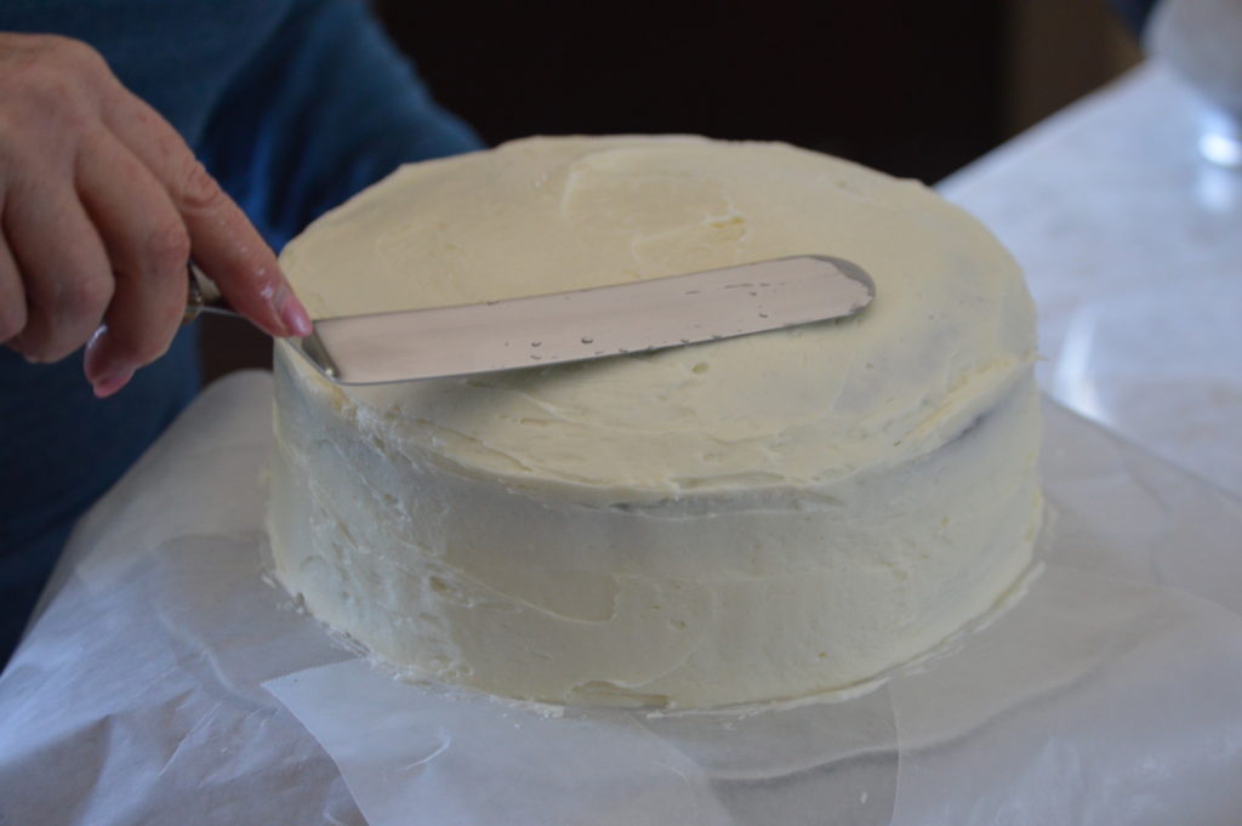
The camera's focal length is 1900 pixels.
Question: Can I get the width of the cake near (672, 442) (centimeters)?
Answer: 23.5 centimetres.

